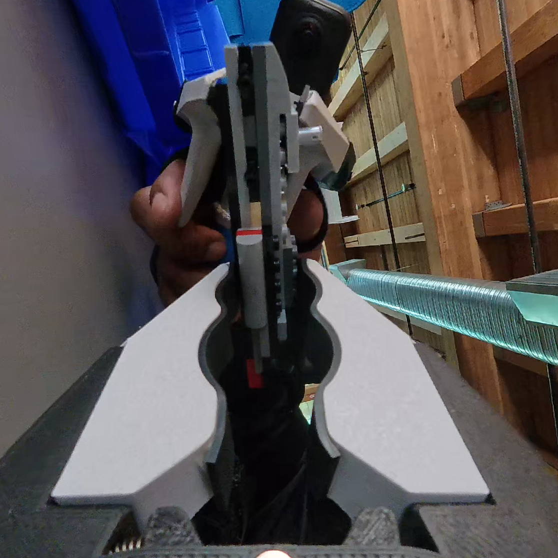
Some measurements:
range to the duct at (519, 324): 2.529 m
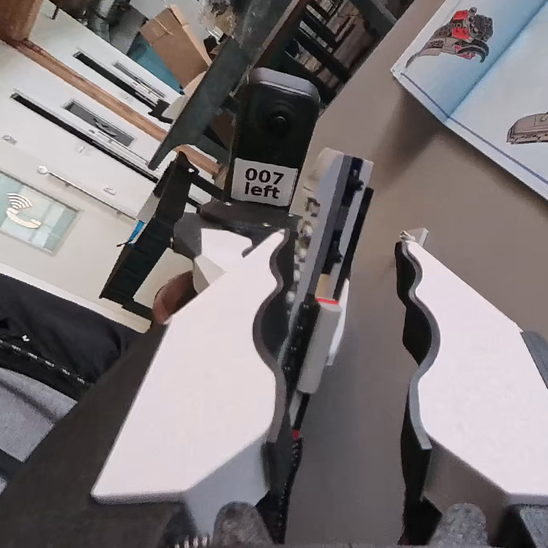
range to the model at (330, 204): 0.141 m
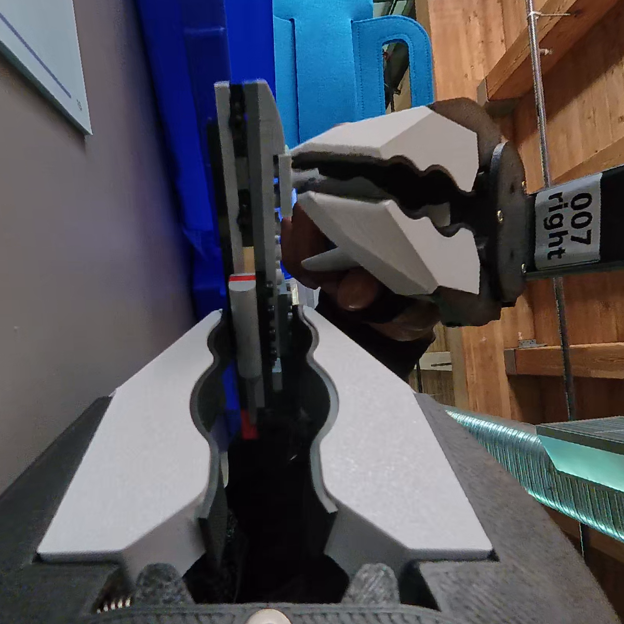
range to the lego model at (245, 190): 0.116 m
